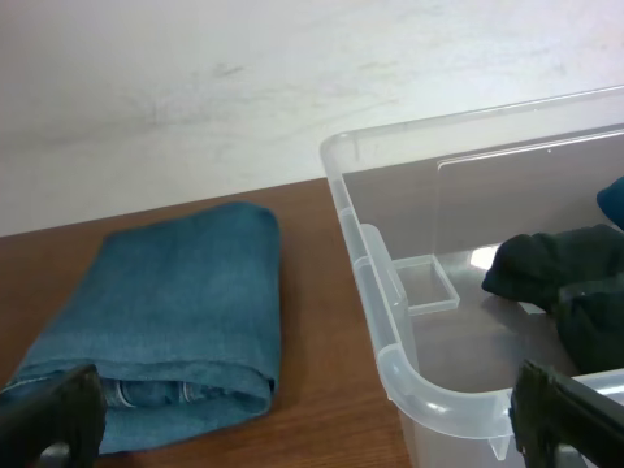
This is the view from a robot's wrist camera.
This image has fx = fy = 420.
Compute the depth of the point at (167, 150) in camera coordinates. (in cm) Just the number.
59.5
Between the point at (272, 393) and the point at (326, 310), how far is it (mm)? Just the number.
106
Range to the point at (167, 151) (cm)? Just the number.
59.6
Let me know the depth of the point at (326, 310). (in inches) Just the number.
14.8
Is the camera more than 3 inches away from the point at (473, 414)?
yes
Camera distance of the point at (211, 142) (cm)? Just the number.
59.4
